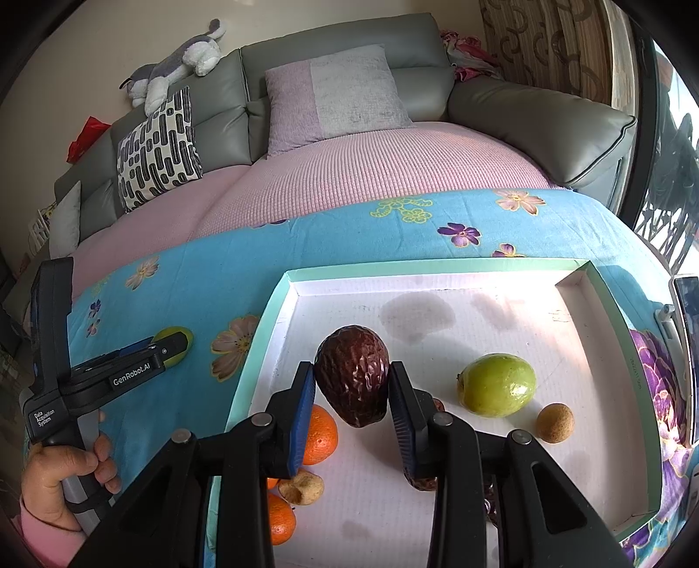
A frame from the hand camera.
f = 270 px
Operator: Find the true width of the wrinkled dark-brown fruit seen at (350, 369). Report lengths in centimeters. A rough figure will do.
Robot: 3
Operator: What's the distance between the green fruit seen at (498, 383) and the small brown round fruit seen at (554, 420), in centimeters? A rough figure will do.
Robot: 5
Operator: Please report the distance between the lens and the small brown round fruit seen at (554, 420). Report lengths in centimeters. A rough figure will do.
Robot: 11
Operator: How far does the camera sit from the wrinkled dark-brown fruit seen at (350, 369), in centimeters? A rough figure will do.
Robot: 10
